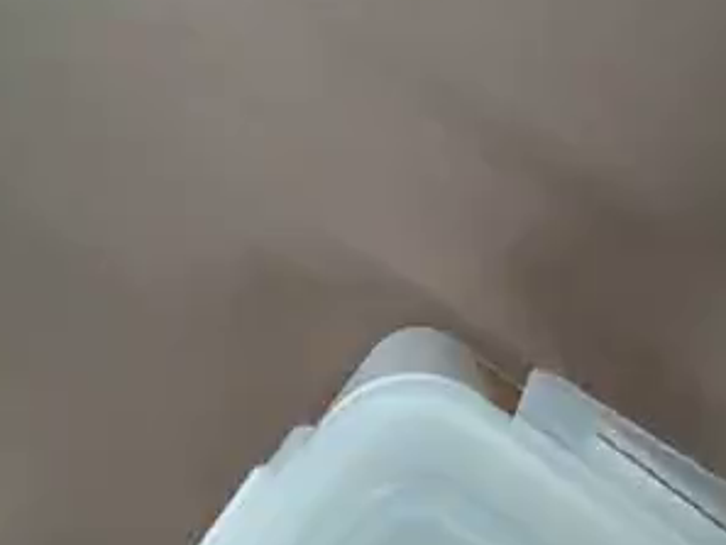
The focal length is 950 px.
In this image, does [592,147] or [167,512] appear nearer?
[592,147]

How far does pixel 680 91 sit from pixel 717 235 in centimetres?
4.4

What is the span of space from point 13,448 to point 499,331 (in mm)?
155

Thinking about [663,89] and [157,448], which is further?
[157,448]

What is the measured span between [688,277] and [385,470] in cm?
15.6

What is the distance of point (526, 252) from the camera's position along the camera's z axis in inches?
11.08

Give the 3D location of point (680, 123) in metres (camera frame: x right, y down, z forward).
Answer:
(0.093, -0.043, 0.274)

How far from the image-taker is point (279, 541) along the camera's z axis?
0.532 ft

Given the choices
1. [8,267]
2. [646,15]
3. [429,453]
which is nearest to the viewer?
[429,453]

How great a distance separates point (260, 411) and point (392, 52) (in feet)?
0.38

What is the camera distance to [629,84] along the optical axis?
27.4 centimetres

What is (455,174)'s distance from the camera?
280 mm

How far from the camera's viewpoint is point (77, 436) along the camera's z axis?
0.975ft

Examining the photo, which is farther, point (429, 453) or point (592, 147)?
point (592, 147)

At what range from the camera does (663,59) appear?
0.892 feet

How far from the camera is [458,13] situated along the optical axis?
27.4cm

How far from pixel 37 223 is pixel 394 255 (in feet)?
0.35

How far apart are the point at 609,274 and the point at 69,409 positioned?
6.70 inches

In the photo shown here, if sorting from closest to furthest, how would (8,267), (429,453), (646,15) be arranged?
(429,453) → (646,15) → (8,267)

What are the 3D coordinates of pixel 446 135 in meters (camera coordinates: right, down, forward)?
(0.025, -0.039, 0.279)

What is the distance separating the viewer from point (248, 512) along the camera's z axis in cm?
17.9

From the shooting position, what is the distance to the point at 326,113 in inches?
11.04

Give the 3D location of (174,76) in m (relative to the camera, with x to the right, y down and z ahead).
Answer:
(-0.054, -0.056, 0.282)
